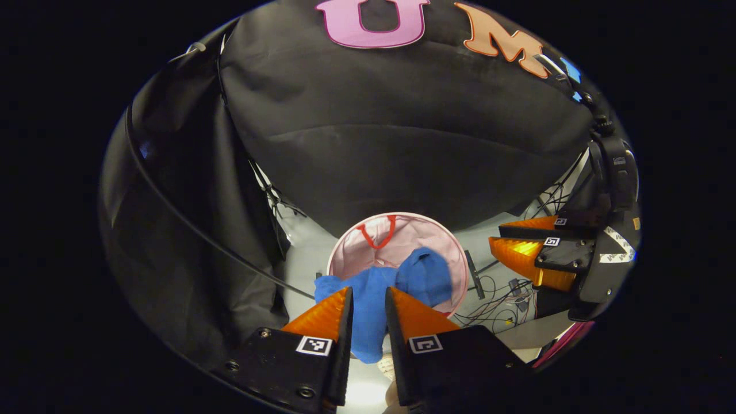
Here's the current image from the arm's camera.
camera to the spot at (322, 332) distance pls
Looks like 7.5cm.

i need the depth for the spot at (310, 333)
It's 7.2cm away.

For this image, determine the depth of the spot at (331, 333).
I'd say 7.4cm.

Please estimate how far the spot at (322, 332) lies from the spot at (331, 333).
Estimated: 0.5cm.

